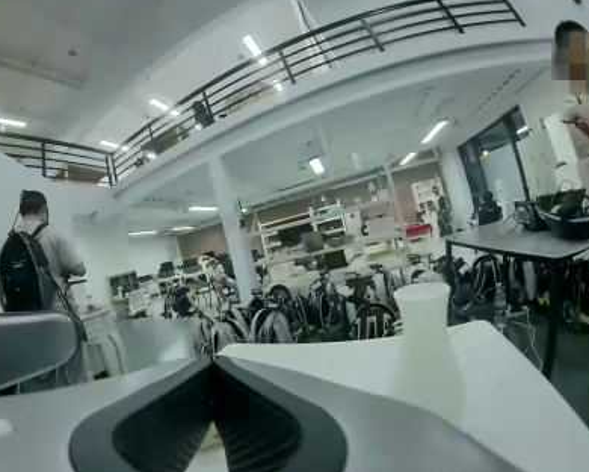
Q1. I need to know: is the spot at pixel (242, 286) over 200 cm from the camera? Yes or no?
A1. Yes.

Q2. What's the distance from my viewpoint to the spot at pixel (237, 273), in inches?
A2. 114.6 in.

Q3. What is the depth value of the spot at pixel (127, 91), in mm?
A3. 3623 mm.

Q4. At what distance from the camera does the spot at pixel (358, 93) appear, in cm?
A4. 257.8 cm.

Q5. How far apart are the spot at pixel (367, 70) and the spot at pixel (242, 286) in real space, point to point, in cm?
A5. 305.0 cm.

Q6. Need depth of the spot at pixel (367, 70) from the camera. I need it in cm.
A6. 244.2 cm.

